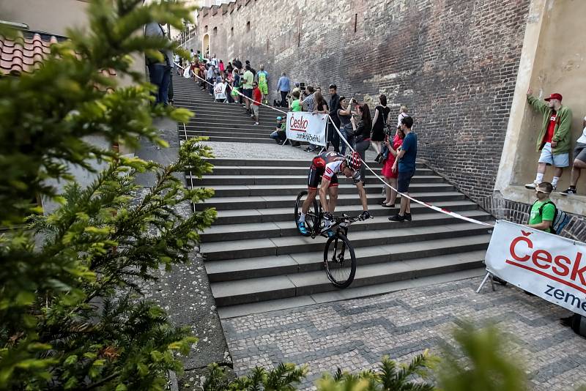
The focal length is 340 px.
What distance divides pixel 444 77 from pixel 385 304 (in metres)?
7.38

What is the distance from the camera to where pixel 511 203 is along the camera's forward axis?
8.00m

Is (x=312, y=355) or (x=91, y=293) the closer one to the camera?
(x=91, y=293)

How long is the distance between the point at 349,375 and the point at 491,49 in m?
9.59

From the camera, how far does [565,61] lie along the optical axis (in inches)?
289

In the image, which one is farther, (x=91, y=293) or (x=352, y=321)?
(x=352, y=321)

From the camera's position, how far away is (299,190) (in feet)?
25.3

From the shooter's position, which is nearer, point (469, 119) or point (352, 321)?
point (352, 321)

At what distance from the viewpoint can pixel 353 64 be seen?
551 inches

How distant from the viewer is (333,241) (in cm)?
532

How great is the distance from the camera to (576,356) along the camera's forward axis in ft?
13.2

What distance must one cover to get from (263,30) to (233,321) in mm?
22330

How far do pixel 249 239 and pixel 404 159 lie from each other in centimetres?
350

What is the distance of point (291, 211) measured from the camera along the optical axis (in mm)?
6887

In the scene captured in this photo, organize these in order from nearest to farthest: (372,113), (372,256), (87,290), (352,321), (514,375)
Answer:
(514,375)
(87,290)
(352,321)
(372,256)
(372,113)

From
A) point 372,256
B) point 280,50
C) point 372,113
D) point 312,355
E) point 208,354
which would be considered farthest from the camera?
point 280,50

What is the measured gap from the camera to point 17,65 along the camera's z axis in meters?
4.64

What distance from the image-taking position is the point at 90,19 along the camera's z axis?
0.63m

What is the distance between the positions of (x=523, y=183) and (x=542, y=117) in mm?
1536

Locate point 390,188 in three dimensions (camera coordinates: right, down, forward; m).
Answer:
(2.20, -0.16, 7.80)

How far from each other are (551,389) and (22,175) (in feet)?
15.2

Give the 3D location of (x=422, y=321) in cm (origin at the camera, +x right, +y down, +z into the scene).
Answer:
(172, 167, 457)

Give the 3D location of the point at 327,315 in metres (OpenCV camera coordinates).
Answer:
(0.46, 1.60, 4.59)
